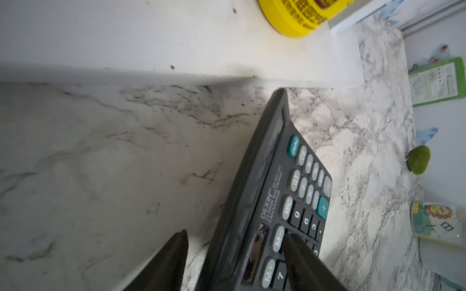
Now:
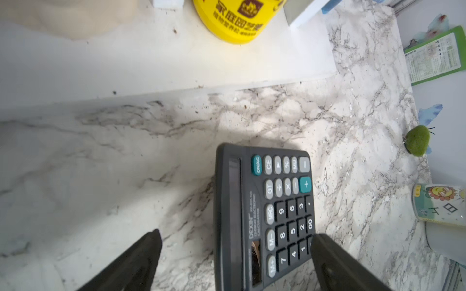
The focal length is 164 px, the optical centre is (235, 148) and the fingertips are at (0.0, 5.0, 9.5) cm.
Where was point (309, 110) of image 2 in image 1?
[337, 118]
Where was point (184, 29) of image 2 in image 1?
[242, 10]
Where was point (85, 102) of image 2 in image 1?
[138, 73]
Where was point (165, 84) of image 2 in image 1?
[221, 68]
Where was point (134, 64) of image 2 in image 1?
[194, 39]
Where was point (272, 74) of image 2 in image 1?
[315, 76]
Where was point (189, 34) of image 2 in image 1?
[247, 17]
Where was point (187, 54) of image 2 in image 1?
[244, 39]
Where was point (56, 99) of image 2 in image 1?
[108, 65]
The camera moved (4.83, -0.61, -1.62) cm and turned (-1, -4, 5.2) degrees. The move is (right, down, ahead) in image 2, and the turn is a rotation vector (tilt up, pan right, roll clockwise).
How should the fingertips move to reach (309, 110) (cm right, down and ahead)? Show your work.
Same point in image 1: (337, 118)
Lens distortion: small
Corrected for the turn = (337, 118) rotated by (1, 4, -5.2) degrees = (351, 103)
Parallax in x = 351 - 309 = 42 px
Pixels from centre = 351 - 235 = 116 px
Depth = (focal length · move right - pixels from centre · move ahead) / parallax = (164 · 4.83 - 116 · (-1.62)) / 42 = (792.12 - (-187.92)) / 42 = 980.04 / 42 = 23.3 cm
Right of the camera ≈ 10.6 cm
Down from the camera ≈ -5.1 cm
From the fingertips = (right, down, depth) - fingertips = (10.6, -5.1, 23.3) - (0.0, 5.0, 9.5) = (10.6, -10.1, 13.8) cm
Is that point where the fingertips would close? no
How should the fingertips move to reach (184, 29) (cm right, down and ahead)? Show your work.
Same point in image 1: (242, 10)
Lens distortion: small
Corrected for the turn = (242, 10) rotated by (1, 4, -5.2) degrees = (241, 4)
Parallax in x = 241 - 184 = 57 px
Pixels from centre = 241 - 235 = 6 px
Depth = (focal length · move right - pixels from centre · move ahead) / parallax = (164 · 4.83 - 6 · (-1.62)) / 57 = (792.12 - (-9.72)) / 57 = 801.84 / 57 = 14.1 cm
Right of the camera ≈ -4.4 cm
Down from the camera ≈ -9.6 cm
From the fingertips = (right, down, depth) - fingertips = (-4.4, -9.6, 14.1) - (0.0, 5.0, 9.5) = (-4.4, -14.6, 4.6) cm
Is that point where the fingertips would close? no
